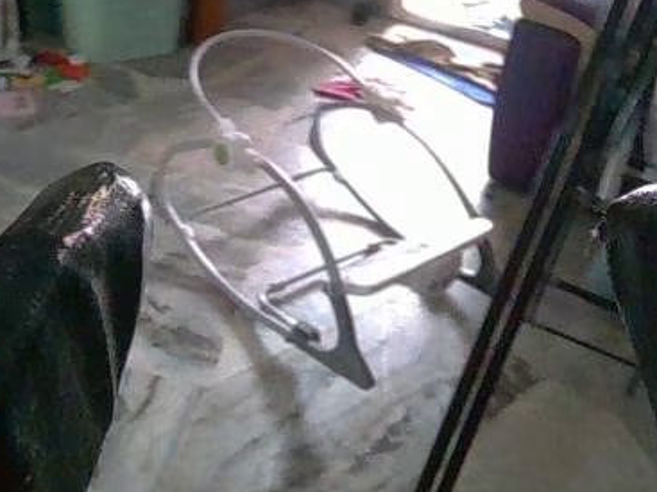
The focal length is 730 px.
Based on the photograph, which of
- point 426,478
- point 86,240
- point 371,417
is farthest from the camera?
point 371,417

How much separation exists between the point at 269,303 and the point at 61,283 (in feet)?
4.060

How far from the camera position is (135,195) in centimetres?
9.6

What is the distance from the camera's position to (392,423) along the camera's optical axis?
116.5 centimetres

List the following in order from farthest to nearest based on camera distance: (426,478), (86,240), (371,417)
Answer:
(371,417)
(426,478)
(86,240)

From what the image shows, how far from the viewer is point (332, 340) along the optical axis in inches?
48.33

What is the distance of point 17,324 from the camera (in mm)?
67

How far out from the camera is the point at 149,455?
41.12 inches

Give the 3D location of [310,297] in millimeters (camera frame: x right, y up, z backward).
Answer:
(-33, -94, -1357)

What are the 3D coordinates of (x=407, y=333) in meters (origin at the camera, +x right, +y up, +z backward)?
(0.142, -0.156, -1.330)

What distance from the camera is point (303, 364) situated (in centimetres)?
122.7

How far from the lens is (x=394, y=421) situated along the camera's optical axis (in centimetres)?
116.6

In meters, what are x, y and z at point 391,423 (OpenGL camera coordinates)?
(0.098, -0.274, -1.165)

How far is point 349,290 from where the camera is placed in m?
1.125

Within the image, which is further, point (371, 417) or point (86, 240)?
point (371, 417)

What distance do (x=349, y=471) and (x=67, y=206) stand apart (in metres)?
1.051

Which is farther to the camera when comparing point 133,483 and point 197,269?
point 197,269

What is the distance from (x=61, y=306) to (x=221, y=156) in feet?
3.779

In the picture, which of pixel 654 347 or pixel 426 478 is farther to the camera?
pixel 426 478

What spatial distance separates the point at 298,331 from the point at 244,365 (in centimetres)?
10.4

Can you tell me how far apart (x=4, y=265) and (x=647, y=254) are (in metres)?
0.075

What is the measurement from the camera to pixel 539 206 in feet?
2.534
